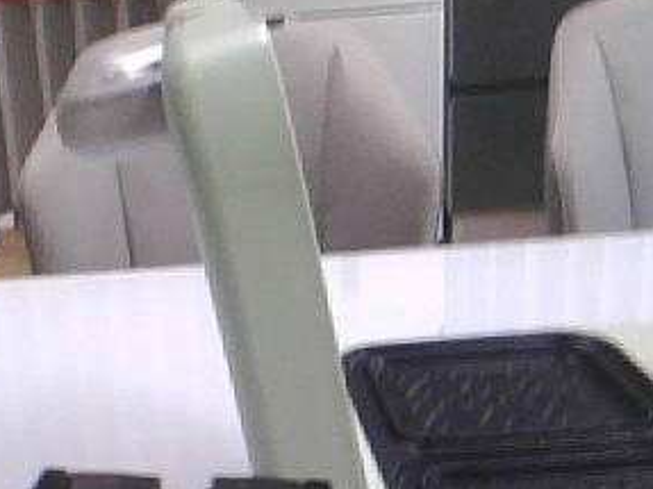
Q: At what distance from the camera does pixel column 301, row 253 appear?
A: 30 centimeters.
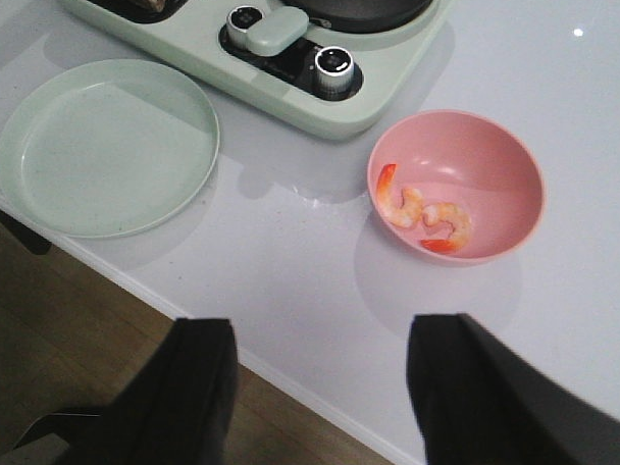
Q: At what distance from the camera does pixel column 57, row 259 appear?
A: 121 centimeters.
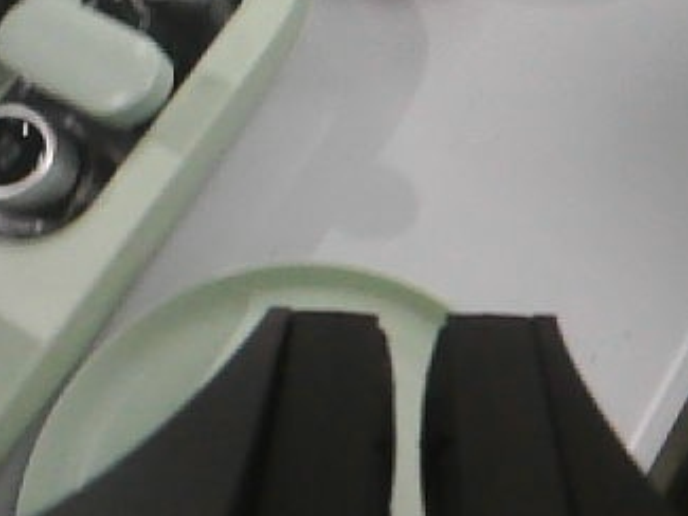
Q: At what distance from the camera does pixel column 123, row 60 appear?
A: 31 centimeters.
